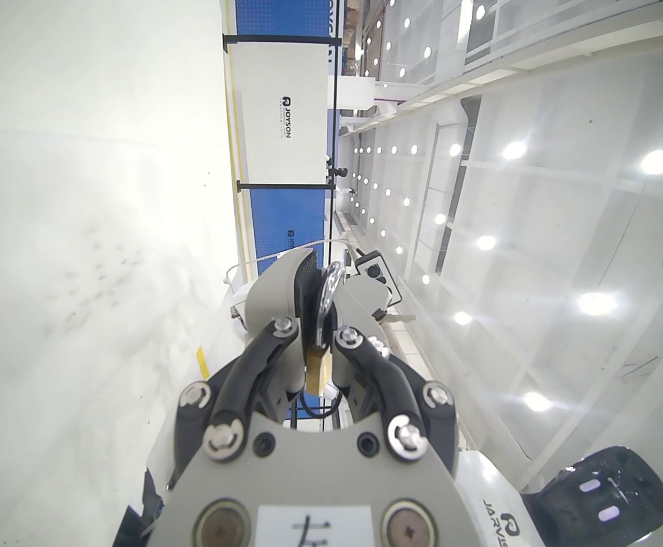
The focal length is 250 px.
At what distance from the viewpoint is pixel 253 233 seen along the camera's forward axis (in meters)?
3.573

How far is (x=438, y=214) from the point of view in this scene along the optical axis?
819.6cm

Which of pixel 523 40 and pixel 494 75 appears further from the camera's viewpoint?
pixel 494 75

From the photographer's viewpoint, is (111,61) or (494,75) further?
(494,75)

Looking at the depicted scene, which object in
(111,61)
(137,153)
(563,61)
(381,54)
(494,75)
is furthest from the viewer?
(381,54)

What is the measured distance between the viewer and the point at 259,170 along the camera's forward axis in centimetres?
313.6

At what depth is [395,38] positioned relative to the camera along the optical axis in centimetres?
819.0

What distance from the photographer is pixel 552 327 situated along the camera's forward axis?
19.047 feet

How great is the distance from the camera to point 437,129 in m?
7.945

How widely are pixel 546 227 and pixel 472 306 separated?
2.876 m

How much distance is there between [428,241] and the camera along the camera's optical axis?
8.626 metres

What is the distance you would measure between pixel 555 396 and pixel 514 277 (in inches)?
121.92

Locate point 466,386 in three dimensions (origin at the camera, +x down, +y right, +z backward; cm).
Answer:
(354.9, 455.9, -765.0)

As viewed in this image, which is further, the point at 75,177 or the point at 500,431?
the point at 500,431

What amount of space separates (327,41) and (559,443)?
9.475 metres

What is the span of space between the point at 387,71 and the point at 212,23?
432.16 inches

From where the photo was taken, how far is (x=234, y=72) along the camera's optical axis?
2618 millimetres

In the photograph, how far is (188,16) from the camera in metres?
0.316

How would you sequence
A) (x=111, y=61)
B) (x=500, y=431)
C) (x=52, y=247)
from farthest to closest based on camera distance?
(x=500, y=431)
(x=111, y=61)
(x=52, y=247)

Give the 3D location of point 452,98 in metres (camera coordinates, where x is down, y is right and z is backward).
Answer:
(-5.461, 4.045, -7.367)

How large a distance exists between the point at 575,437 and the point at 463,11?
36.838 ft

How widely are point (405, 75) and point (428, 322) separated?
861.9 centimetres

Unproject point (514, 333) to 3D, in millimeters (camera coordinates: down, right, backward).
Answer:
(1645, 5289, -6598)
